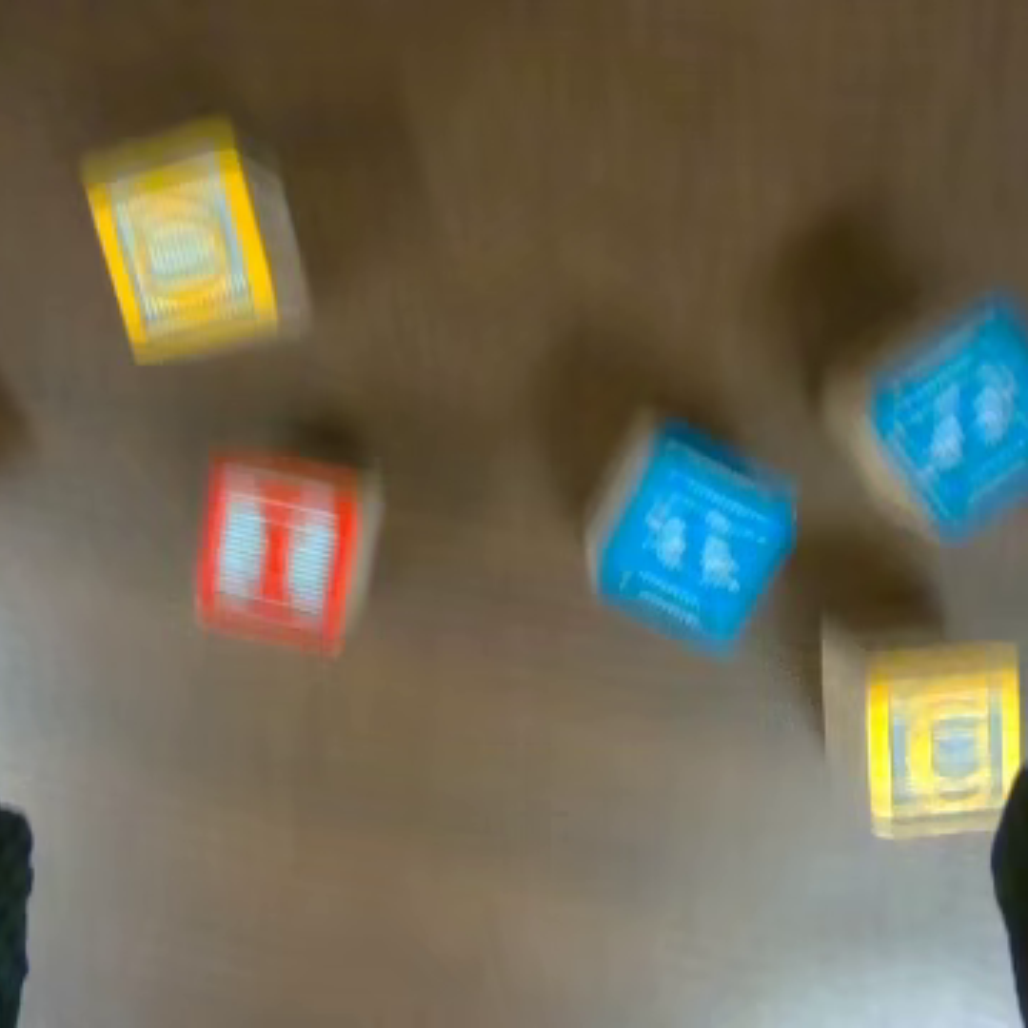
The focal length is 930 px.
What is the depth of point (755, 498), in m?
0.177
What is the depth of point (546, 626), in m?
0.217
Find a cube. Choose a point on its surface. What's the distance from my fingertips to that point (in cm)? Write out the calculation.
Where the fingertips would meet: pixel (474, 843), depth ≈ 9.5 cm
Cube: pixel (187, 201), depth ≈ 17.3 cm
Ahead = object depth - fingertip depth = 17.3 - 9.5 = 7.8 cm
Right of the fingertips ≈ -5.5 cm
Down from the fingertips ≈ -9.3 cm
Straight-line distance = sqrt(ahead^2 + right^2 + down^2) = sqrt(7.8^2 + (-5.5)^2 + (-9.3)^2) = 13.3 cm
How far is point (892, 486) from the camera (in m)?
0.192
